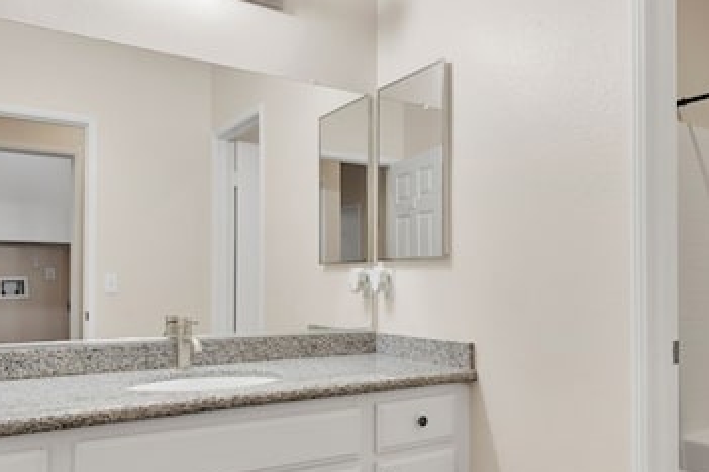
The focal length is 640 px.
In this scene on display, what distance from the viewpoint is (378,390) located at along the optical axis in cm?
182

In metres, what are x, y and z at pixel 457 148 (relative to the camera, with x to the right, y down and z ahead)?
(0.35, -0.29, 2.16)

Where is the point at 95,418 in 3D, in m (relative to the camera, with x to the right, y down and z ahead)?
(-0.56, 0.40, 1.41)

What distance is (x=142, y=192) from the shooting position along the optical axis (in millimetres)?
2145

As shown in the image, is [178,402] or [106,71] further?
[106,71]

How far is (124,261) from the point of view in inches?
82.0

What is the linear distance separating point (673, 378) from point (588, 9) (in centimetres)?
101

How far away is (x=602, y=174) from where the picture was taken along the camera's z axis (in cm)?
166

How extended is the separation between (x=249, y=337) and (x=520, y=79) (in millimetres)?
1251

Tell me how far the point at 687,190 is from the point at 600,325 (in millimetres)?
1428

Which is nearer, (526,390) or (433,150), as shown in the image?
(526,390)

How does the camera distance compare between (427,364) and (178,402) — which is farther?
(427,364)

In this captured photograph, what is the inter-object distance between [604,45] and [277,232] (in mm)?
1314

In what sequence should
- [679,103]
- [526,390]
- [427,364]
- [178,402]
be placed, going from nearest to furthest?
[178,402] < [526,390] < [427,364] < [679,103]

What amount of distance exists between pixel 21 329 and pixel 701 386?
8.77 feet

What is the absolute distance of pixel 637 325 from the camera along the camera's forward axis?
154 cm

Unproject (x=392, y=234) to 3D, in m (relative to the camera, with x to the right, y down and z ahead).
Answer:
(0.15, 0.00, 2.42)

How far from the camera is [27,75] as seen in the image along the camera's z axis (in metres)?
1.96

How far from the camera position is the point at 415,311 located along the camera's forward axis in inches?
90.4

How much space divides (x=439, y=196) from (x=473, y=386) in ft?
2.16

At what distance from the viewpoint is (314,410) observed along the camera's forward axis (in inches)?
67.7

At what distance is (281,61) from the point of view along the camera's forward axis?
2.40m

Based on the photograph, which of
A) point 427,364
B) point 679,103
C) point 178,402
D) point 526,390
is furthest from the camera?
point 679,103
